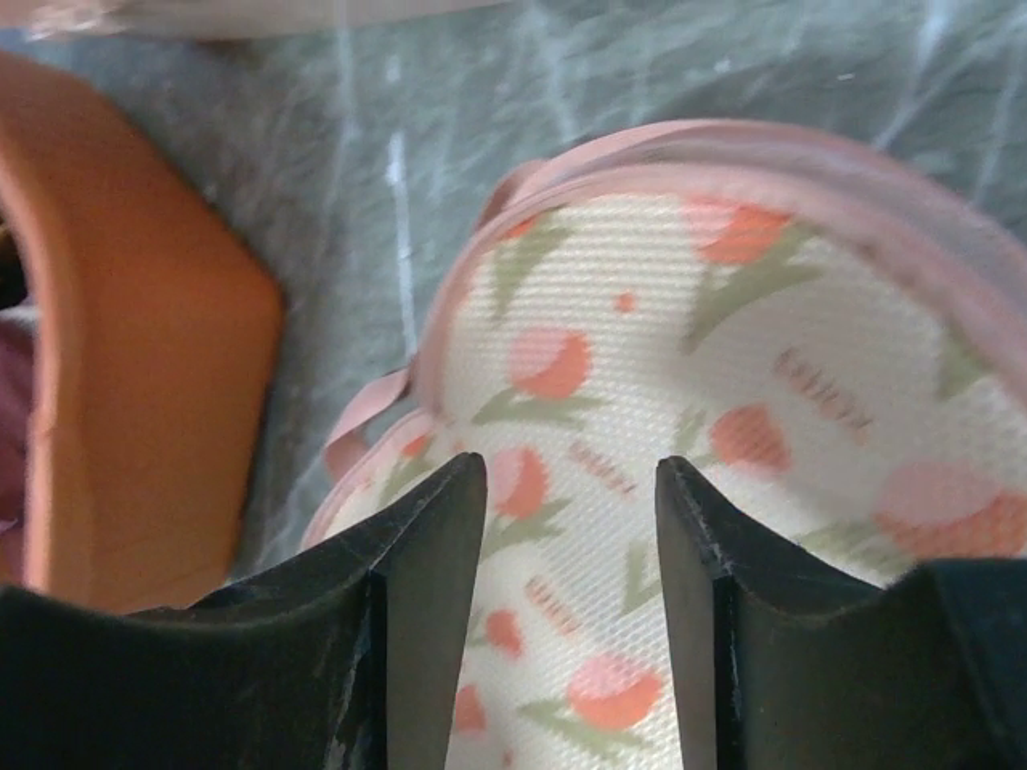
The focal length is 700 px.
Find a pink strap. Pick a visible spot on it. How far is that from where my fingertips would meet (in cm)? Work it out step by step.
Where the fingertips would meet: pixel (569, 469), depth: about 14.9 cm
Pink strap: pixel (345, 448), depth: about 28.4 cm
Ahead = object depth - fingertip depth = 28.4 - 14.9 = 13.5 cm
Right of the fingertips: about -9.7 cm
Down from the fingertips: about 0.8 cm
Distance = sqrt(ahead^2 + right^2 + down^2) = sqrt(13.5^2 + (-9.7)^2 + 0.8^2) = 16.6 cm
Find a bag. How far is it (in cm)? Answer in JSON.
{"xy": [732, 300], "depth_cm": 15.7}
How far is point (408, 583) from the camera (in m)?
0.09
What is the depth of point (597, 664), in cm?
19.7
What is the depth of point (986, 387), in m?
0.13
